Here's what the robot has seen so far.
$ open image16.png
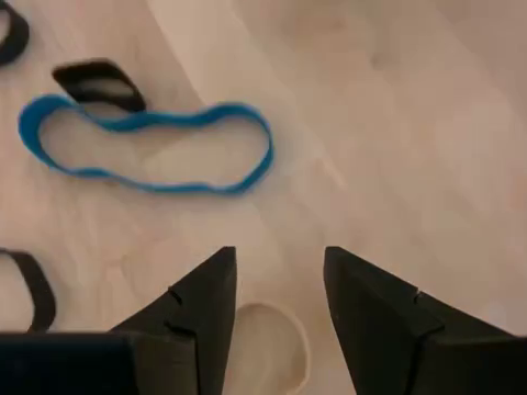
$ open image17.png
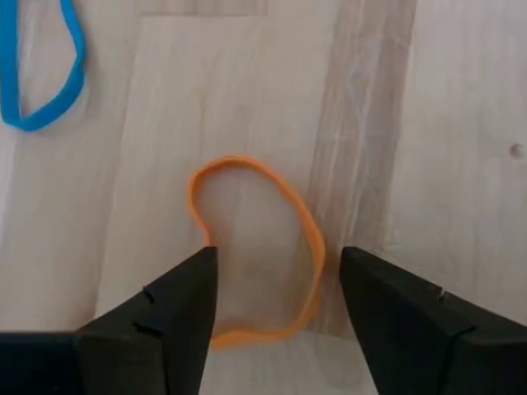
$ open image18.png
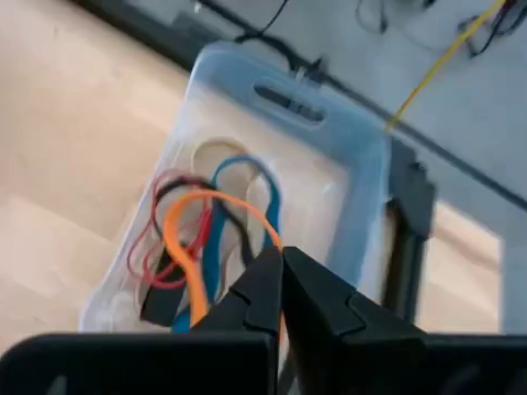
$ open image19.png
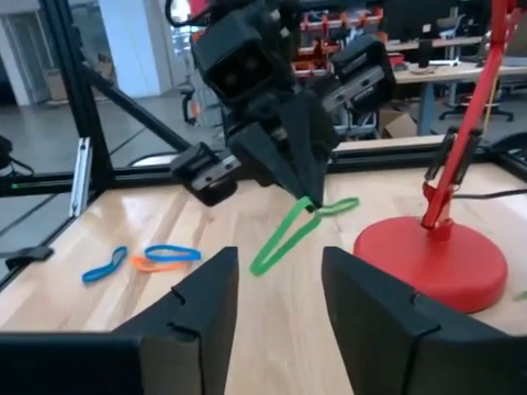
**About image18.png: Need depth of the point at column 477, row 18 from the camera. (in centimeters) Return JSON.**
{"answer_cm": 244.7}

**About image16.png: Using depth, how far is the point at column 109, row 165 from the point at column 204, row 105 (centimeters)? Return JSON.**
{"answer_cm": 6.7}

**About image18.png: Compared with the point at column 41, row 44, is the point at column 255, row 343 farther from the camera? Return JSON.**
{"answer": false}

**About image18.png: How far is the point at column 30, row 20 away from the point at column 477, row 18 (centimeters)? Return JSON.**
{"answer_cm": 291.4}

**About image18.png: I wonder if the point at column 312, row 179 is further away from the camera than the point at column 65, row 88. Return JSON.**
{"answer": true}

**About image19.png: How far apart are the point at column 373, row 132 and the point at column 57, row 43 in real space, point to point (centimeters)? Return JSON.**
{"answer_cm": 186.6}

